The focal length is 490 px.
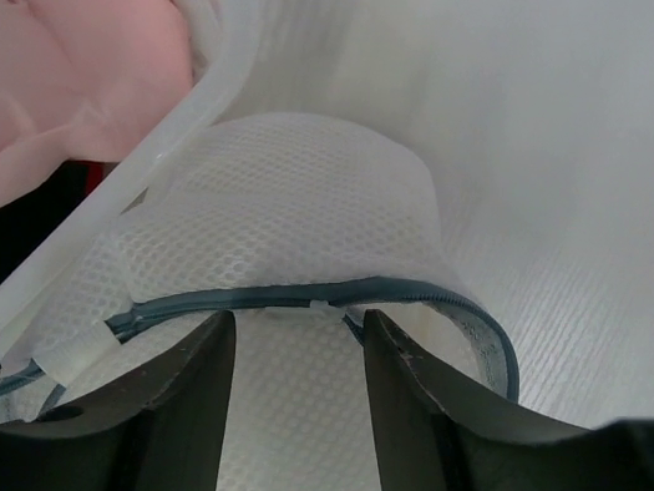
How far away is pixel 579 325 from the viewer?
255 mm

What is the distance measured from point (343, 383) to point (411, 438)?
74 millimetres

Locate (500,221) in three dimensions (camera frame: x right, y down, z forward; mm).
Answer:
(90, -13, 257)

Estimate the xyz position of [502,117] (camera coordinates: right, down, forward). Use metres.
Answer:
(0.090, -0.065, 0.253)

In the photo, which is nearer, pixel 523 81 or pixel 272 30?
pixel 523 81

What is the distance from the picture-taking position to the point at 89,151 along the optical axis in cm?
24.1

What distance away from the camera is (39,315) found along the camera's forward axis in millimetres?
170

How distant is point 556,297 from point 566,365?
3.7 cm

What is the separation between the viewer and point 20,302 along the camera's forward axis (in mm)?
196

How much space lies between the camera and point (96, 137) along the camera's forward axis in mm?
240

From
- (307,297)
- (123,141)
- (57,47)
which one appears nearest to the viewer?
(307,297)

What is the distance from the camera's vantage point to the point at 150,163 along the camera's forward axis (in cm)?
17.7

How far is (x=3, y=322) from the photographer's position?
0.654ft

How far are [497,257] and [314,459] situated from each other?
0.498 ft

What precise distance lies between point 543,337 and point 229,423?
178 millimetres

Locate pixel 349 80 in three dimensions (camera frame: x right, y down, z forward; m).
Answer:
(0.012, -0.089, 0.265)

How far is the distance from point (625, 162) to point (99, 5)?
0.290m

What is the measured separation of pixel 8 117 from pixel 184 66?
0.302 feet

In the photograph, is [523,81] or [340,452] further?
[523,81]

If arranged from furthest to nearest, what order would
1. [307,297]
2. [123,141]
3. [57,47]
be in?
[57,47] → [123,141] → [307,297]

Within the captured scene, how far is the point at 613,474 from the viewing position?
0.120ft

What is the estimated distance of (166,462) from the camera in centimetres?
7.4

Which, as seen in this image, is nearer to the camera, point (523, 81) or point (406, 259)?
point (406, 259)
